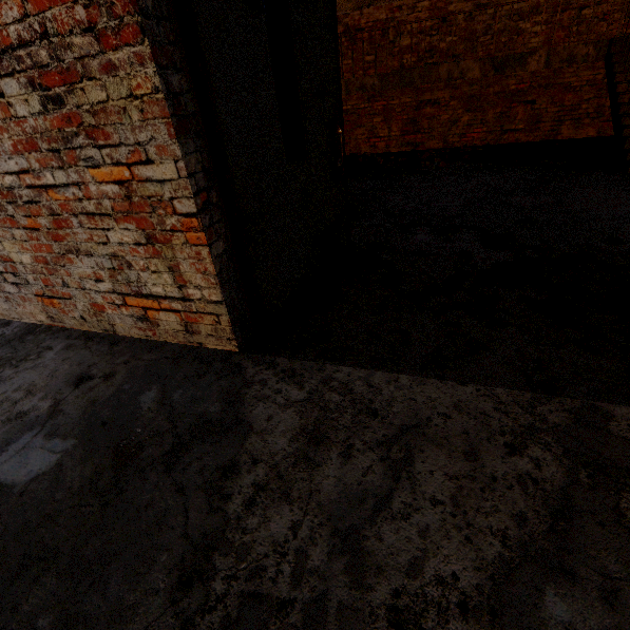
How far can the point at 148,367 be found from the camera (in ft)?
7.68

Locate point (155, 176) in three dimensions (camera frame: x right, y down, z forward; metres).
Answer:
(-0.86, -0.75, 1.82)

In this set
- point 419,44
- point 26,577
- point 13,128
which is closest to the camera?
point 26,577

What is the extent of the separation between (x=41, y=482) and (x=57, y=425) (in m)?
0.39

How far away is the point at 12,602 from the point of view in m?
1.26

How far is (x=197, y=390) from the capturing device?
6.85 ft

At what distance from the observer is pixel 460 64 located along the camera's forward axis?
6740 millimetres

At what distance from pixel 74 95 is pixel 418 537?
2575mm

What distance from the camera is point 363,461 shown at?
5.13ft

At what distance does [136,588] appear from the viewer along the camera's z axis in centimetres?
125

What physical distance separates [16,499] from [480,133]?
10.5 m

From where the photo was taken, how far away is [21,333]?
2.95 metres

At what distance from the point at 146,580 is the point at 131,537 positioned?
199 millimetres

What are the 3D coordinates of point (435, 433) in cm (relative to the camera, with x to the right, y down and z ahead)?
(58, 57, 164)

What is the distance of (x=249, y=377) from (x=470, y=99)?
9399 millimetres

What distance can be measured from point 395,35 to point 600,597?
34.2ft

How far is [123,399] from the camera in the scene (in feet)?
6.89

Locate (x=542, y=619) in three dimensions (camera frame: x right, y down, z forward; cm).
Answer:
(70, 93, 105)

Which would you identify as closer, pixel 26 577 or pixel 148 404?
pixel 26 577

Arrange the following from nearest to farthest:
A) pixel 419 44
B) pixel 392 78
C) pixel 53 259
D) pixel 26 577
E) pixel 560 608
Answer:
pixel 560 608, pixel 26 577, pixel 53 259, pixel 392 78, pixel 419 44

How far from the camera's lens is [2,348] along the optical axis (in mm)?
2780

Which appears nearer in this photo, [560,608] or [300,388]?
[560,608]

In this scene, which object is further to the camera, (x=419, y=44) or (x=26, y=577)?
(x=419, y=44)
